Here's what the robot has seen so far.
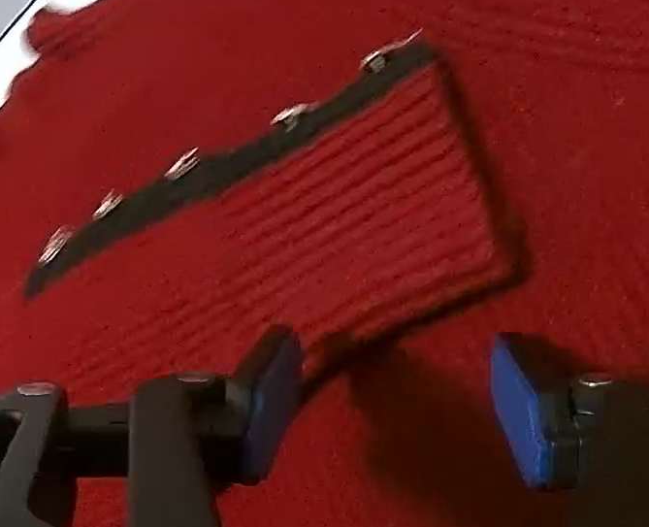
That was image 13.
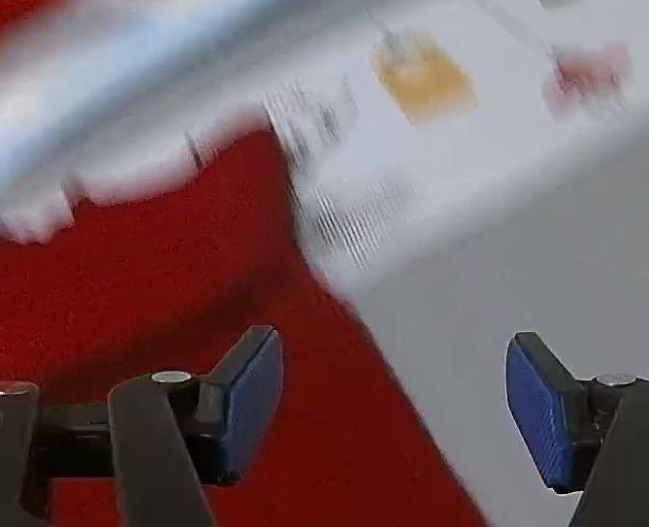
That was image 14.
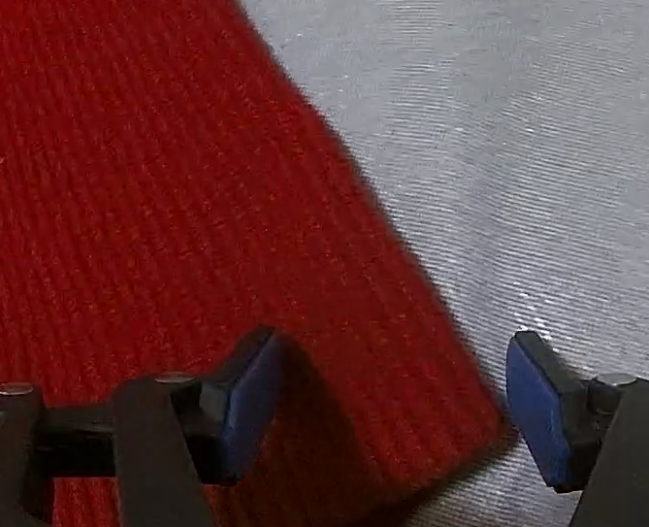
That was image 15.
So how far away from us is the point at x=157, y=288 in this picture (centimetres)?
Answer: 18.4cm.
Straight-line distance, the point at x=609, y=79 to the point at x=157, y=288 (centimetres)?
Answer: 13.2cm.
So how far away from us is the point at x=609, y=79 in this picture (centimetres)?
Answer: 18.0cm.
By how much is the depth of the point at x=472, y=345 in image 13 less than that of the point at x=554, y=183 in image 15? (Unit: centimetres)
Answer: 2.5cm.
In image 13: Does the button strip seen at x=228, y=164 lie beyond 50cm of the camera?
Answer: No.
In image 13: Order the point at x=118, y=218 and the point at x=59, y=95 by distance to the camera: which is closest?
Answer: The point at x=118, y=218.
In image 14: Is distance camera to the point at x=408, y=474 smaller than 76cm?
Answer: Yes.
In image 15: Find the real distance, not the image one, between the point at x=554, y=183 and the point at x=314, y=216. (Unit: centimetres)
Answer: 6.1cm.
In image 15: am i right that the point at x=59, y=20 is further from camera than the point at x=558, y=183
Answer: Yes.
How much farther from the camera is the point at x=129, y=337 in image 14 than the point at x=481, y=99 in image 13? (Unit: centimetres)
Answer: 30.8cm.
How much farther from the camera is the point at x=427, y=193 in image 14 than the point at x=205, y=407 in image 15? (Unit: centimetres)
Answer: 38.9cm.
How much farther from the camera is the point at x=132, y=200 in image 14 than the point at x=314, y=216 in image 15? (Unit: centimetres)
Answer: 42.3cm.
